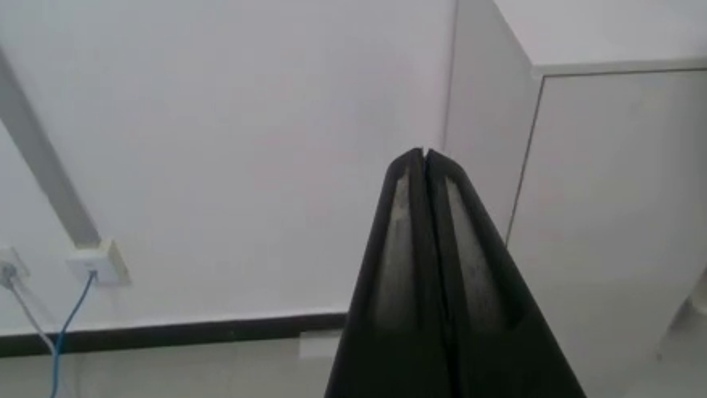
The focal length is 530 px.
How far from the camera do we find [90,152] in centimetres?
77.0

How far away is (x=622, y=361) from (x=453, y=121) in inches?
16.20

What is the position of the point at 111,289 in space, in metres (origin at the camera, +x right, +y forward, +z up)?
(-0.435, 0.984, -0.163)

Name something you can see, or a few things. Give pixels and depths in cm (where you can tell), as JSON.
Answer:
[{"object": "cabinet", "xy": [641, 5], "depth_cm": 45.4}, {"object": "blue cable", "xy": [55, 373]}]

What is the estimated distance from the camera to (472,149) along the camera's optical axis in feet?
1.988

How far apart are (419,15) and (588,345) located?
477 millimetres

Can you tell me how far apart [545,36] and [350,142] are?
398 millimetres

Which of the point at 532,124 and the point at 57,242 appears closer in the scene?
the point at 532,124

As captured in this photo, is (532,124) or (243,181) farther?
(243,181)

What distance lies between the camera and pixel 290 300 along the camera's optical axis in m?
1.031

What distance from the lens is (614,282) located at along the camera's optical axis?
57.9 cm

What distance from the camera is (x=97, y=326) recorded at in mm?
1058

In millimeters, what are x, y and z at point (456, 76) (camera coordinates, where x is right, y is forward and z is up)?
(132, 664, 156)

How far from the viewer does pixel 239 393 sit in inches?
40.65

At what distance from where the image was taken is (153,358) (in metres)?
1.089

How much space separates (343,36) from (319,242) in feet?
1.255

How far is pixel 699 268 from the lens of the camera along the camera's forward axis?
581 mm
